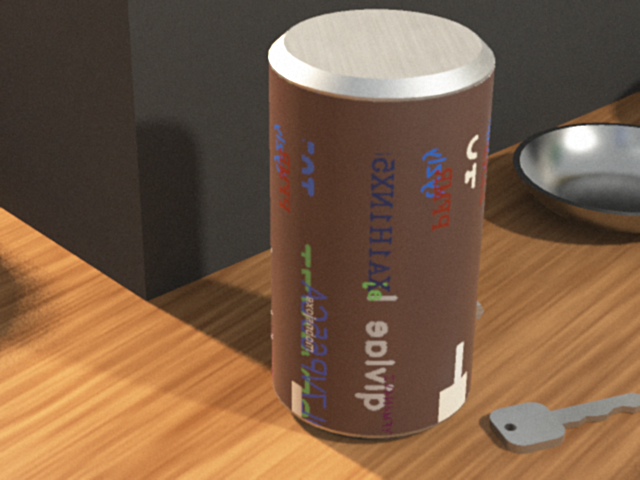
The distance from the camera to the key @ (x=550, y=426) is 42.6cm.
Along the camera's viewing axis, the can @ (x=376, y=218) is 38.2cm out.
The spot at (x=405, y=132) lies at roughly 37.0cm from the camera.
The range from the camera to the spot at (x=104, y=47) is 46.3cm.
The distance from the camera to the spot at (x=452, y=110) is 37.3cm.
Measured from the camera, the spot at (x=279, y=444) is 42.3cm away.
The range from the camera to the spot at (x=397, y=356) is 40.6cm.
